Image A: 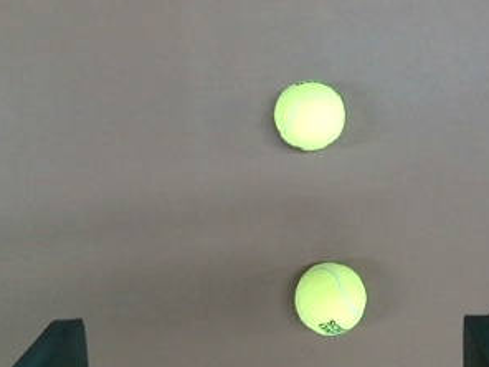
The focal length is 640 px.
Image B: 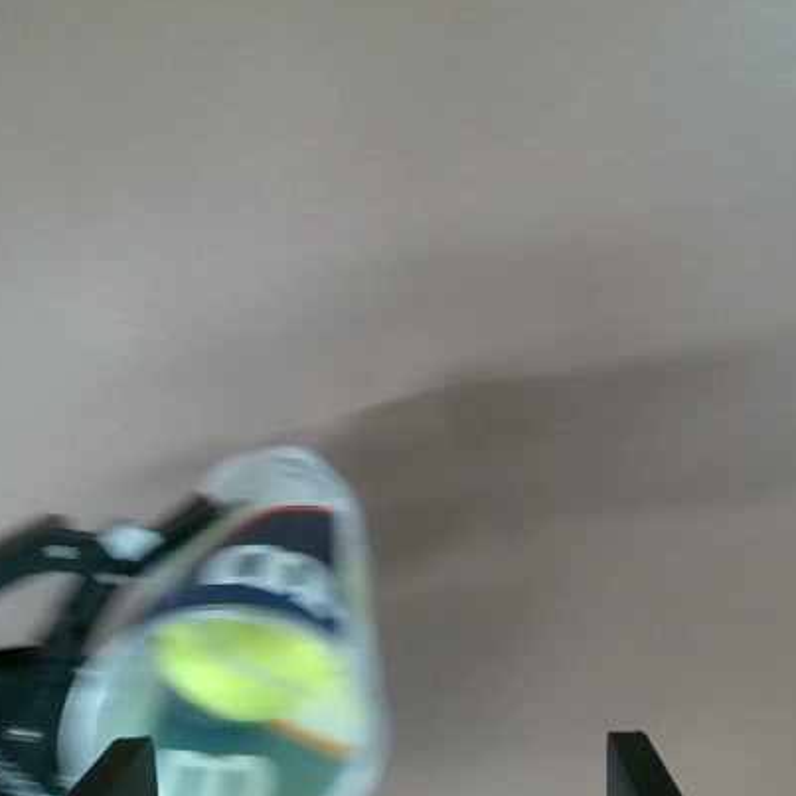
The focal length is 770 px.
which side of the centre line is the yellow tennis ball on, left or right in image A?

Right.

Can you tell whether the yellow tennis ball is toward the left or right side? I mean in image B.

Left.

